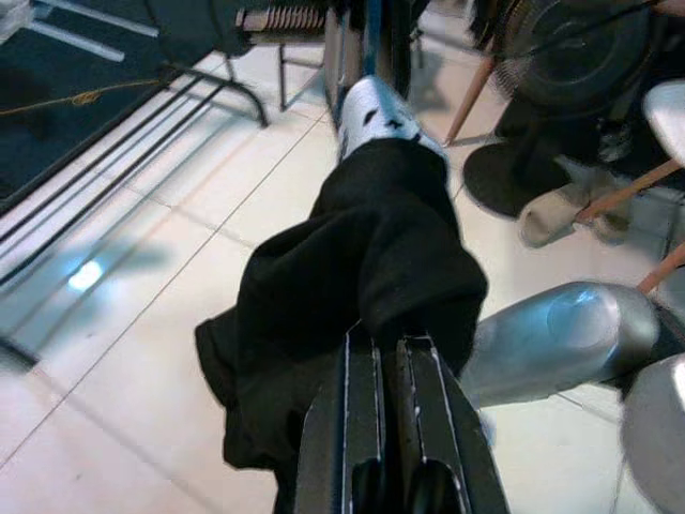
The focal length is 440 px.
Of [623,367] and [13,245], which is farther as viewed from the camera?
[13,245]

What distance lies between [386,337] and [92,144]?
1.54 m

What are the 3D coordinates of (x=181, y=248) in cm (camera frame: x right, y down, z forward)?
(-44.2, -1.8, 116.5)

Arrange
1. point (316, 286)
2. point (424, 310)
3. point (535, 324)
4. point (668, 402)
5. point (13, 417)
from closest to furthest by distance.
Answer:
point (424, 310), point (316, 286), point (668, 402), point (535, 324), point (13, 417)

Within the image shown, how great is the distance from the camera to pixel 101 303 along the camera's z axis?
1.06 metres

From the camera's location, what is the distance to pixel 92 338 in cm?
101.5

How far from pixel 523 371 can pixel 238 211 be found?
1005 mm

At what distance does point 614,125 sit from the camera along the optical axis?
1163 mm

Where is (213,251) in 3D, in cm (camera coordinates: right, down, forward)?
(-35.4, -1.2, 116.1)

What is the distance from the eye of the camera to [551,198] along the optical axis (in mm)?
1175

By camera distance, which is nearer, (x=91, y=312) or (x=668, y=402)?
(x=668, y=402)

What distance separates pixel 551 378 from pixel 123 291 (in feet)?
3.39

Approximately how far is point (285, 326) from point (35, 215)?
137.0cm

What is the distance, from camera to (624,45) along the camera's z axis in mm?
837

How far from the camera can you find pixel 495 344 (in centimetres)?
39.0

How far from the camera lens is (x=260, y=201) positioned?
125.7 centimetres

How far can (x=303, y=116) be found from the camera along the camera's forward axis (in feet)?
4.79
